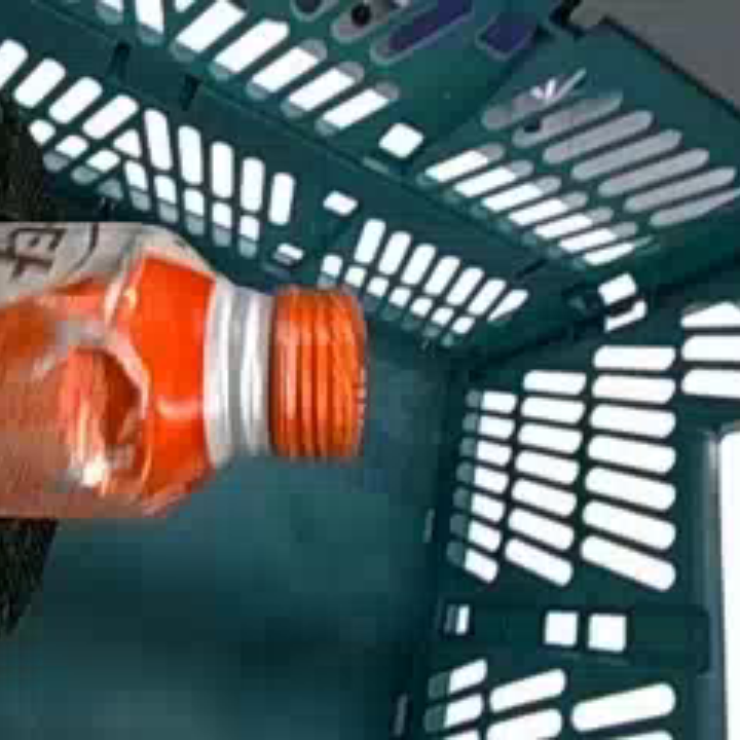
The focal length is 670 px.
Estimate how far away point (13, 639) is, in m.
0.267
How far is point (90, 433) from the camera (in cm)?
13.1
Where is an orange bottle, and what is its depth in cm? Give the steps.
Position in the image: (4, 368)
Edge pixels: (55, 226), (55, 516)
Size in the image = 516 - 226 = 290 px
Physical size ≈ 6.2 cm
Depth = focal length * physical size / size in the image = 670 * 6.2 / 290 = 14.3 cm
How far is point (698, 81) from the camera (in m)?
0.189
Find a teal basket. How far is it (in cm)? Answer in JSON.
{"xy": [504, 152], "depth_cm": 23.1}
